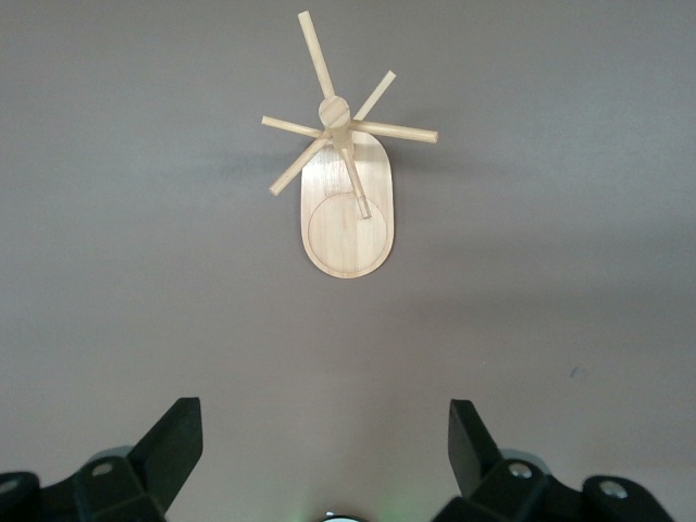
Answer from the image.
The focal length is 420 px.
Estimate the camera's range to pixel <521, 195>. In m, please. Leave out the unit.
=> 0.628
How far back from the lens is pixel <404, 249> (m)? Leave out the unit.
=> 0.644
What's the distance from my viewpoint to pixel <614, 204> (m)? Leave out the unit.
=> 0.628
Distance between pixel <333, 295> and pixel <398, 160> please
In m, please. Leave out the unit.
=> 0.227
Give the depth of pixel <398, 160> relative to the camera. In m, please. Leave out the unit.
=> 0.623
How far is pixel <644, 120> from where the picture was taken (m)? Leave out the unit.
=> 0.608
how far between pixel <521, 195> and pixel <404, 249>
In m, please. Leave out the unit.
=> 0.193
